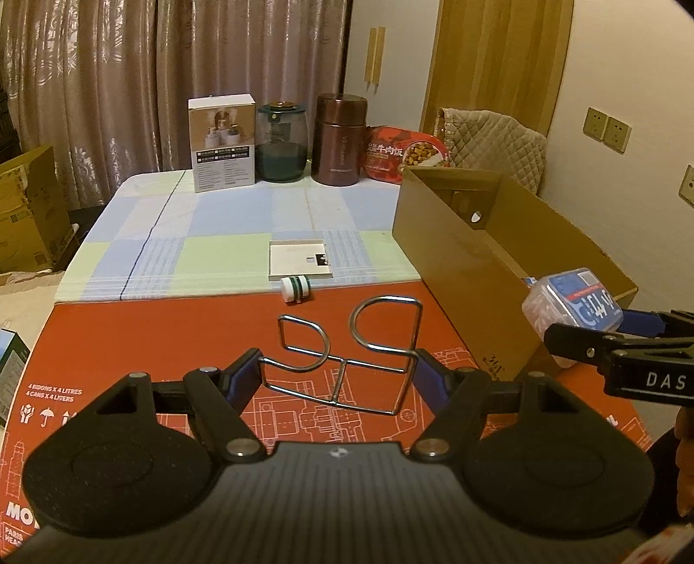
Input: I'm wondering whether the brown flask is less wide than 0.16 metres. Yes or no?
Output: yes
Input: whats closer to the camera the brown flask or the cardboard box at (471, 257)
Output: the cardboard box
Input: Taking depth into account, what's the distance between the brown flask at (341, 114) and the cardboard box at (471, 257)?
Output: 0.421 metres
